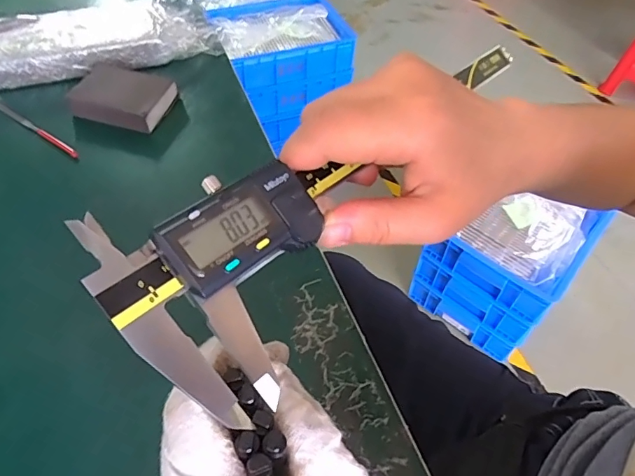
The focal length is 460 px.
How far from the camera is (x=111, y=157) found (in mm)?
474

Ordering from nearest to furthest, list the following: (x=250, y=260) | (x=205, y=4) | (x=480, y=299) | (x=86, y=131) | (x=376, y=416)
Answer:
(x=250, y=260) → (x=376, y=416) → (x=86, y=131) → (x=480, y=299) → (x=205, y=4)

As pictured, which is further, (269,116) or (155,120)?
(269,116)

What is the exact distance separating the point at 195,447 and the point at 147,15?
559 millimetres

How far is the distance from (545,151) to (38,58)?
536mm

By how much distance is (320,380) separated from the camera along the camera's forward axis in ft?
1.116

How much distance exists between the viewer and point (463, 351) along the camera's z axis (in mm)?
556

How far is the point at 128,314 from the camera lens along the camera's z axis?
0.471ft

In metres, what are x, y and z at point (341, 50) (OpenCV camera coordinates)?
(0.066, -0.513, 1.255)

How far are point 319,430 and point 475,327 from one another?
101.0 cm

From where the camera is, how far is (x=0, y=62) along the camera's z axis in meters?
0.510

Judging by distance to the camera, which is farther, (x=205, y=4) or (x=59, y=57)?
(x=205, y=4)

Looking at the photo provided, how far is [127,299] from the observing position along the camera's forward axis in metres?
0.145

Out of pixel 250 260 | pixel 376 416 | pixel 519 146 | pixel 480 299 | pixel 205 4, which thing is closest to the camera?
pixel 250 260

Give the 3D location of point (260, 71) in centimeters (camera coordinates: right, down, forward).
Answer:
(-14.7, -43.6, 120.5)

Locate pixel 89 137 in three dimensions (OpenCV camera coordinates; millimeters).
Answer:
(-237, -105, 484)

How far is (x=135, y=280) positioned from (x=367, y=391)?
23.2cm

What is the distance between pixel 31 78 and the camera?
532mm

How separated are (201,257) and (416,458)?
9.20 inches

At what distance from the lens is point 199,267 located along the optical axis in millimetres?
153

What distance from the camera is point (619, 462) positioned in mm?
304

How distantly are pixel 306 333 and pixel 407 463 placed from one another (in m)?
0.116

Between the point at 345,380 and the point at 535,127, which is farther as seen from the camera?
the point at 345,380
